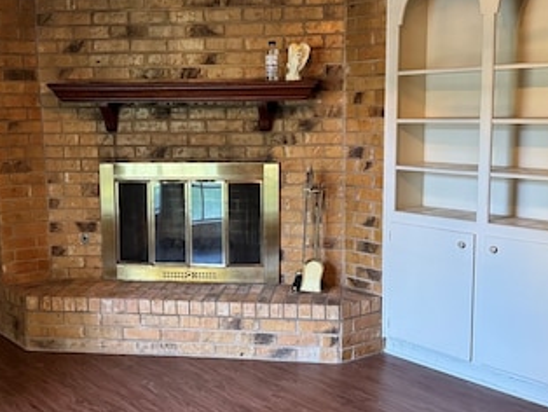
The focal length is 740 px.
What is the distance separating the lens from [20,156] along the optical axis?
440 cm

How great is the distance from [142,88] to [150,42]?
14.6 inches

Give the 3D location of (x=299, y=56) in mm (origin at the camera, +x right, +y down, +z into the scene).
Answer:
(133, -820, 4150)

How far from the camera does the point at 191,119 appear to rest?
4.42 m

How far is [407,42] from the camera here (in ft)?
13.2

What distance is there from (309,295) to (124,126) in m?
1.50

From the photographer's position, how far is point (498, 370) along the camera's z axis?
3.69 m

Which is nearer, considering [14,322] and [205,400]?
[205,400]

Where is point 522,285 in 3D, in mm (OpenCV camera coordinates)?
(1144, 370, 3542)

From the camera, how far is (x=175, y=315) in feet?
13.5

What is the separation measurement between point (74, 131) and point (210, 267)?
1.17 metres

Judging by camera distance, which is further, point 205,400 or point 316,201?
point 316,201

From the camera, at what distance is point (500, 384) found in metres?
3.72

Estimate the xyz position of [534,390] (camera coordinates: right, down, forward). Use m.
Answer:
(1.22, 0.87, 3.57)

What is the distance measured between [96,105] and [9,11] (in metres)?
0.74

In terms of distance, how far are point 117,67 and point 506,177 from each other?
2270mm

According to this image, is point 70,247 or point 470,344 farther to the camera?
point 70,247

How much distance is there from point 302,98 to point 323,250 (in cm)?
89

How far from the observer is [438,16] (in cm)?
408

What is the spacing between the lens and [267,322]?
407 centimetres

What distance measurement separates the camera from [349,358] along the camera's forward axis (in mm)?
4087
